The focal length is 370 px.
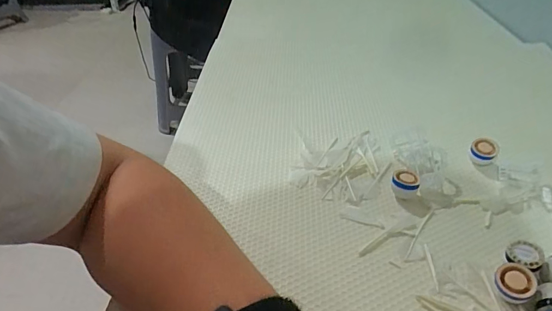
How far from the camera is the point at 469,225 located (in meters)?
0.347

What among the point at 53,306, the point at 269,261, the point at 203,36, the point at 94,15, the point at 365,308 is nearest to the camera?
the point at 365,308

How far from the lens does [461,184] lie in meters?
0.390

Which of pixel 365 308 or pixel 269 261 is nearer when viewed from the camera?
pixel 365 308

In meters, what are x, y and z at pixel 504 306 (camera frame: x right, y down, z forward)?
(0.175, 0.115, 0.282)

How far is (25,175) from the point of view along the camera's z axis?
0.231 meters

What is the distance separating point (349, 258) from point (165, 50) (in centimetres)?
131.7

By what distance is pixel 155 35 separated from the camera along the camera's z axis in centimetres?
140.5

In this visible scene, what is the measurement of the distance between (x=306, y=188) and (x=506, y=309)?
197 mm

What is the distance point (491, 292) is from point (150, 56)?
1514mm

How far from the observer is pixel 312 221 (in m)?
0.355

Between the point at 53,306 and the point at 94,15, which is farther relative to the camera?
the point at 94,15

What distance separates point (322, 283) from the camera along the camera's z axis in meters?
0.303

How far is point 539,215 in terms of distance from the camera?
35.5 centimetres

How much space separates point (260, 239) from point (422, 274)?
14.2cm

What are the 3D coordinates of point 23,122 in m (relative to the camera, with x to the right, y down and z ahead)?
(-0.163, -0.021, 0.238)

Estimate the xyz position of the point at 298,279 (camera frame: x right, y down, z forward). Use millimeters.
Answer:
(19, 103, 307)

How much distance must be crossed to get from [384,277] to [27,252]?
0.958 metres

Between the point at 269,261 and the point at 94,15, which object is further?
the point at 94,15

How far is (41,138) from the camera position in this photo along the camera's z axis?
24.6 cm

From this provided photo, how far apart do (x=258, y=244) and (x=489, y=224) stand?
0.217 meters

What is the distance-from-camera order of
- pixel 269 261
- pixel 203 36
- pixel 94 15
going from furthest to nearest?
pixel 94 15
pixel 203 36
pixel 269 261

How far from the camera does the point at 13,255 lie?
92.4cm
